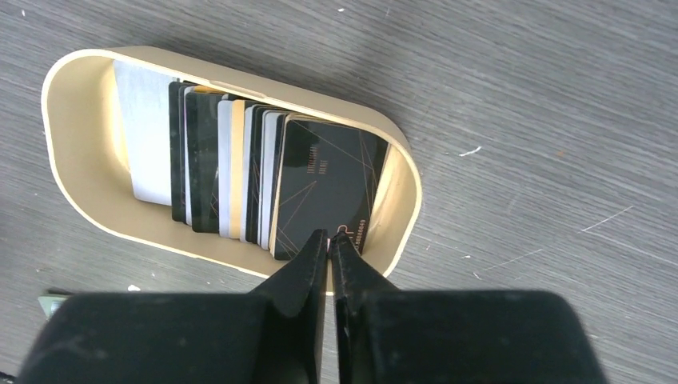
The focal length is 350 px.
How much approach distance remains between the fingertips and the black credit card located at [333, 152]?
4.8 centimetres
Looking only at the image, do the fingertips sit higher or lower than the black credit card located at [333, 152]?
lower
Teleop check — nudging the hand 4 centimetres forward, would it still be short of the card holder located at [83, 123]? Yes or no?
yes
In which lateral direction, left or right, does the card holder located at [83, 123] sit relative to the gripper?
left
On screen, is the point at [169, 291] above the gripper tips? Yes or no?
no
